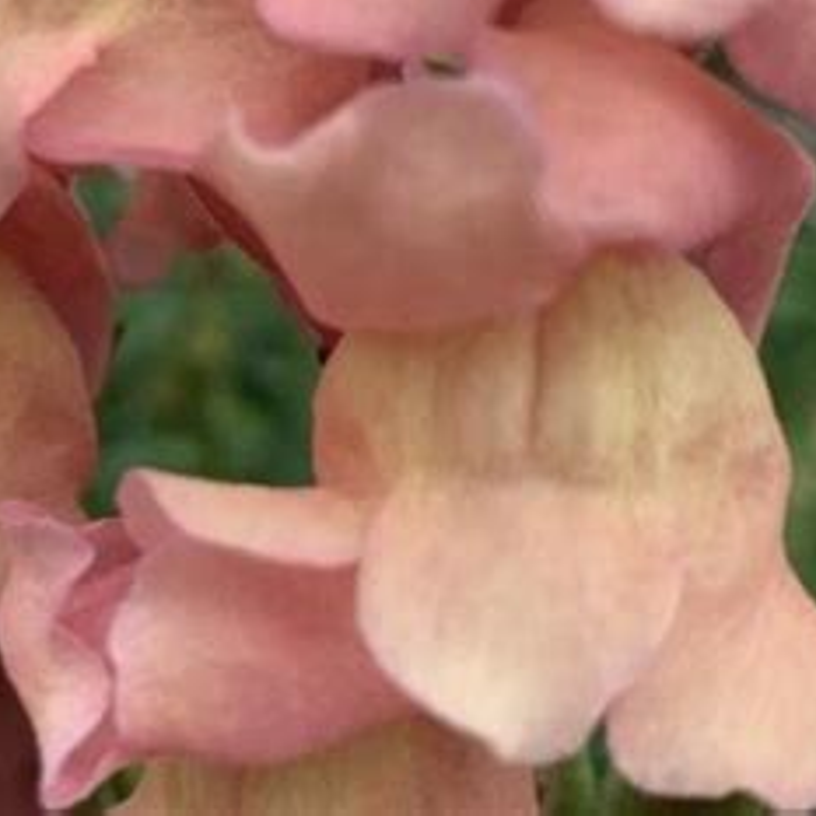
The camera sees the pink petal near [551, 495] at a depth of 0.275 meters.
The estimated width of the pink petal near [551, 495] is 0.028 meters.
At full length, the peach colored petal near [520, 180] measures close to 0.033 meters.
